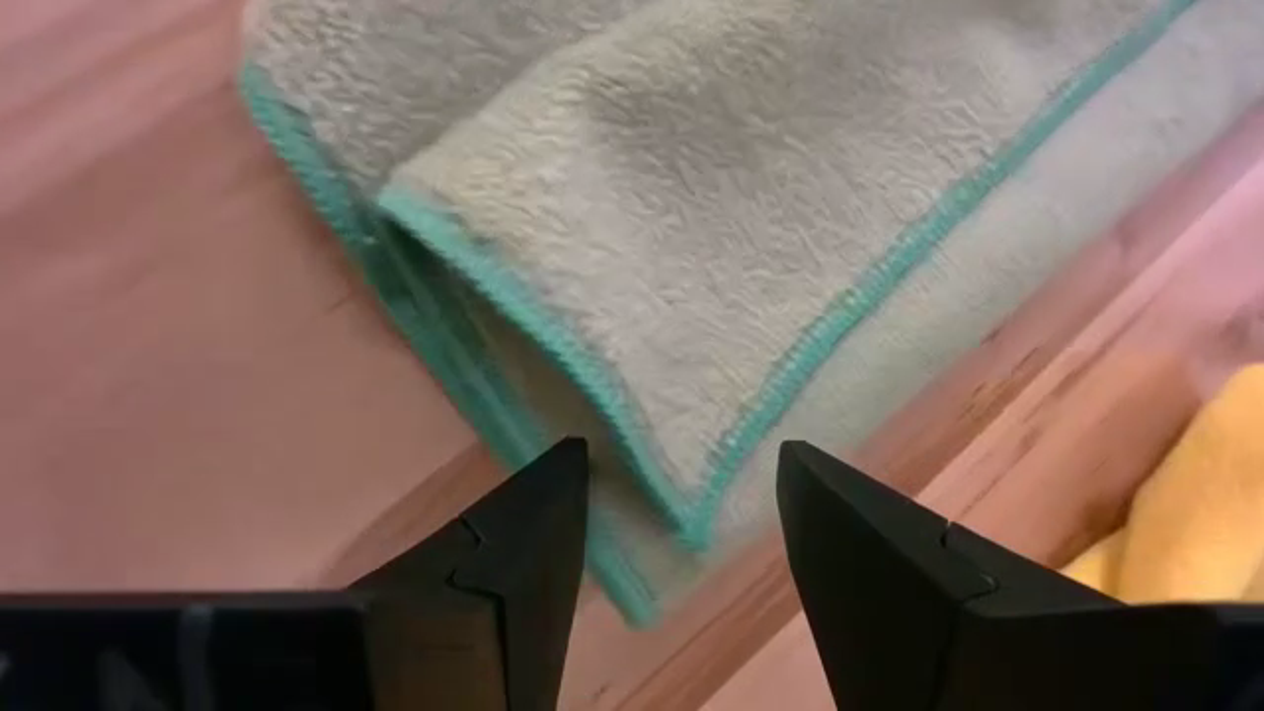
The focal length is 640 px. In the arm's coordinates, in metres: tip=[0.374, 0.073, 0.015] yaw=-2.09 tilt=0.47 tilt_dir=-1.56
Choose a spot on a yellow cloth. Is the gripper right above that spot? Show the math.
Yellow cloth: at (1182, 553)
Spot straight below the gripper: (664, 455)
Error right in the image ≈ 0.144 m
Error up in the image ≈ -0.039 m
Image right, in the arm's axes = (cos(yaw), sin(yaw)) = (cos(-2.09), sin(-2.09)) = (-0.496, -0.868)
Image up, in the arm's axes = (-sin(yaw), cos(yaw)) = (0.868, -0.496)
Move = error right · image right + error up · image up = 0.144 · (-0.496, -0.868) + (-0.039) · (0.868, -0.496) = (-0.105, -0.106) m
Target = tip + move = (0.374, 0.073) + (-0.105, -0.106) = (0.269, -0.033) m
Length of the move = √((-0.105)² + (-0.106)²) = 0.149 m
Lined up (within 0.02 m)? 0.149 ≥ 0.02, so no
